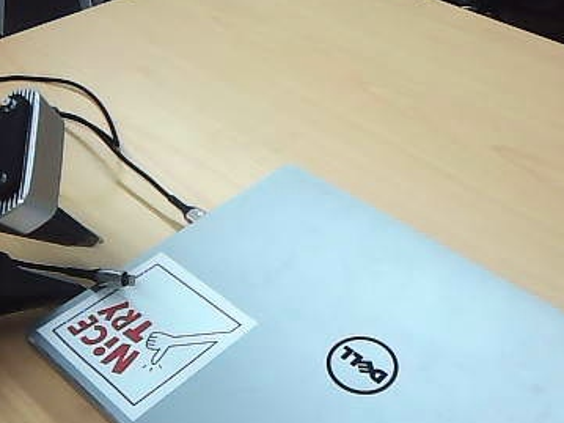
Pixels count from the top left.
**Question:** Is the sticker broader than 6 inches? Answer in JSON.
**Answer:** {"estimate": false}

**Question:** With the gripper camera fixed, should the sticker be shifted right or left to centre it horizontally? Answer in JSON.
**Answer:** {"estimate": "right"}

